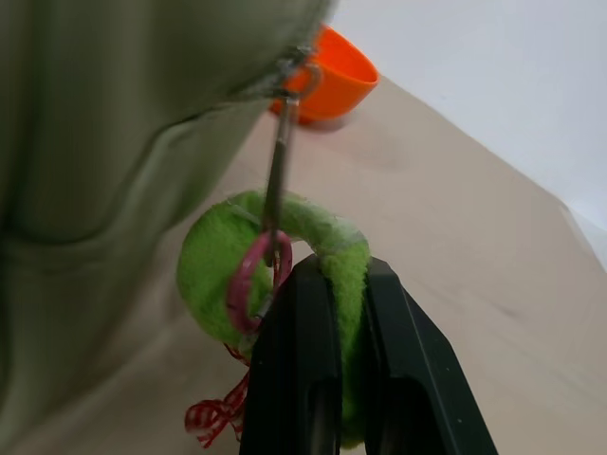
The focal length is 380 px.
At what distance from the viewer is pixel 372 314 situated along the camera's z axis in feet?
0.23

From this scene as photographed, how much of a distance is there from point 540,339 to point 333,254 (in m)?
0.25

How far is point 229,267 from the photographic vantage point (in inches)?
3.79

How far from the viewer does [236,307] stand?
0.294ft

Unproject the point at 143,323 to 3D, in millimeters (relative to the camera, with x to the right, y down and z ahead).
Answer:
(-52, 33, 126)

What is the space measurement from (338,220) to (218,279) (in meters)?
0.03

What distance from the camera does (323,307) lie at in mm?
68

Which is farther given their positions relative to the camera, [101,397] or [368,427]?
[101,397]

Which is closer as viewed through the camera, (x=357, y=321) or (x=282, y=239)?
(x=357, y=321)

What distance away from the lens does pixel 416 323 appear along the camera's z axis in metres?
0.07

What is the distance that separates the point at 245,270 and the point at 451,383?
0.169ft

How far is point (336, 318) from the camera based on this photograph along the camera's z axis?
0.07 metres

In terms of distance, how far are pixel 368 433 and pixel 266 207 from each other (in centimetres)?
5.7

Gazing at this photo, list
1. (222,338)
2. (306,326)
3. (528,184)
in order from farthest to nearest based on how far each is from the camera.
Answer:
(528,184) > (222,338) > (306,326)

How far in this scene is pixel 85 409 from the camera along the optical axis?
0.11 meters

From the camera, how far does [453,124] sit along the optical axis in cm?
62.6

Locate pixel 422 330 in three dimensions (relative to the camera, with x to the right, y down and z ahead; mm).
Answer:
(23, 19, 68)

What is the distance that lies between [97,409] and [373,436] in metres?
0.09

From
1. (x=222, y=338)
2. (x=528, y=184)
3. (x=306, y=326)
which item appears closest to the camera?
(x=306, y=326)

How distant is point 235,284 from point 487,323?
209 mm

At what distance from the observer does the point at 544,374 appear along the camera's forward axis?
0.23 metres

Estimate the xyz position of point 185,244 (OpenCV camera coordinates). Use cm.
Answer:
(-3.1, 0.5, 10.2)

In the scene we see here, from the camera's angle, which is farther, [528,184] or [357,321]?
[528,184]
